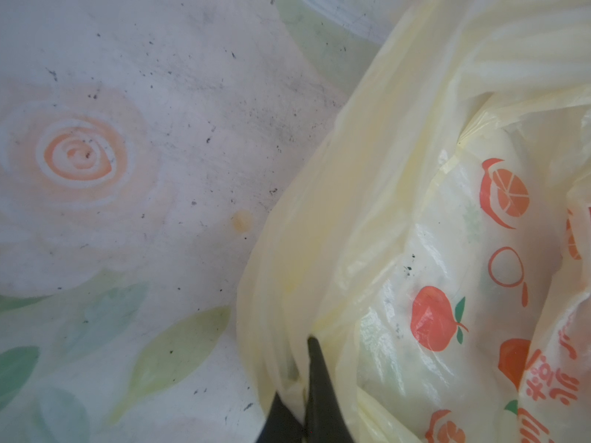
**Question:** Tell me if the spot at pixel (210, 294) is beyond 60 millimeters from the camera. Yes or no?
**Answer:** Yes.

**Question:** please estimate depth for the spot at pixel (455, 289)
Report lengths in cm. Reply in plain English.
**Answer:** The distance from the camera to the spot at pixel (455, 289) is 19.2 centimeters.

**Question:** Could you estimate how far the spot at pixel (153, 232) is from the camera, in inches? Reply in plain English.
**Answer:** The z-distance from the camera to the spot at pixel (153, 232) is 5.3 inches.

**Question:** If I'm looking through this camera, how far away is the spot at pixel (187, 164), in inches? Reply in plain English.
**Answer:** The distance between the lens and the spot at pixel (187, 164) is 5.6 inches.

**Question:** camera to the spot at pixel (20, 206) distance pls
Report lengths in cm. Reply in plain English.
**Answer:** Measured from the camera, the spot at pixel (20, 206) is 11.7 centimeters away.

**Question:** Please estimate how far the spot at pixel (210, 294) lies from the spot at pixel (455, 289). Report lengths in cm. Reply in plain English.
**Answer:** The straight-line distance between the spot at pixel (210, 294) and the spot at pixel (455, 289) is 18.1 centimeters.

